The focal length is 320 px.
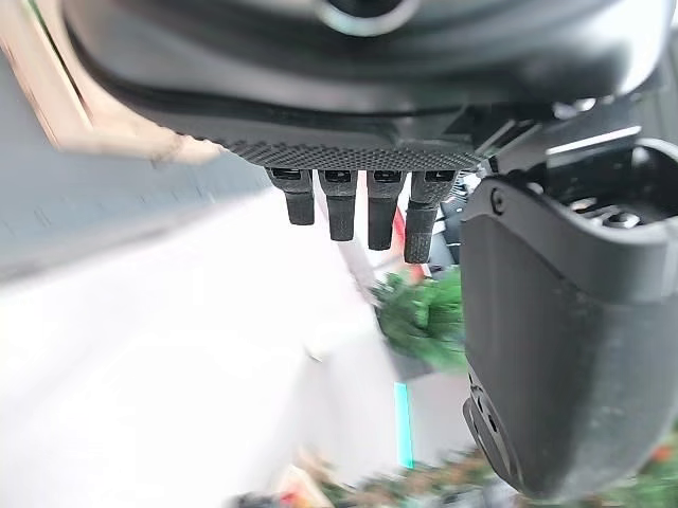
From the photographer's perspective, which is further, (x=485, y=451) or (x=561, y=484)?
(x=485, y=451)

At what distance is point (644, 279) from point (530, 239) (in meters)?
0.018

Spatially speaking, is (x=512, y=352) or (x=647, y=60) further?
(x=512, y=352)

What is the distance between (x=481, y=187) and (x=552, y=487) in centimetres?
7.9

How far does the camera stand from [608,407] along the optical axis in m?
0.065

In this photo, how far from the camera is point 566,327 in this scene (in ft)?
0.201

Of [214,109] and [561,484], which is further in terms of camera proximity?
[561,484]

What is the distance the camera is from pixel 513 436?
0.091 m

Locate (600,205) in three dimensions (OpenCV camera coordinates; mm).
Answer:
(44, -11, 59)

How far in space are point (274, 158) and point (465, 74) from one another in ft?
0.145

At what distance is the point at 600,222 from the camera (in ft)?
0.174

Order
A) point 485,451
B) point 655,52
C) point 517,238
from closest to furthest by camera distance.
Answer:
point 655,52 → point 517,238 → point 485,451

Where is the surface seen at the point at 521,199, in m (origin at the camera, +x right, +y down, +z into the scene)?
(0.032, -0.013, 0.062)

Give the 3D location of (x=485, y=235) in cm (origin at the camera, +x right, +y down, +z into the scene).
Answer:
(3.1, -0.7, 7.6)

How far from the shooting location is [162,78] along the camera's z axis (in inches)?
1.88

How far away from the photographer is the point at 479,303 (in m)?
0.089

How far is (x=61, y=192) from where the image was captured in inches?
18.38

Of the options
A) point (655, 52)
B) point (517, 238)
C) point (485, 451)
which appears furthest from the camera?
point (485, 451)

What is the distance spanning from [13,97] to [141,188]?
20.9cm

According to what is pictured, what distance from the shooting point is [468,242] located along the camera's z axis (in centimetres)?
8.5

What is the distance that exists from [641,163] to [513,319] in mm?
38

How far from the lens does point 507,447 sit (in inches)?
3.77

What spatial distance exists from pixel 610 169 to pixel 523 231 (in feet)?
0.054
